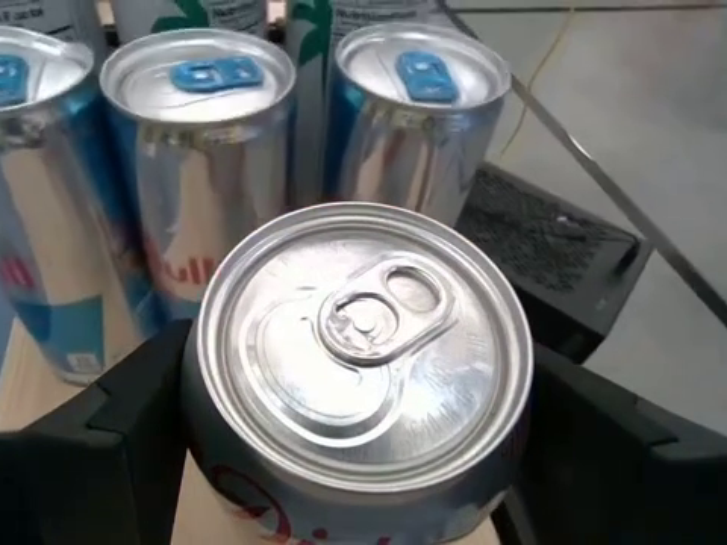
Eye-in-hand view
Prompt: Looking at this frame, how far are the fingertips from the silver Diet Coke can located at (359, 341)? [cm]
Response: Roughly 2.8 cm.

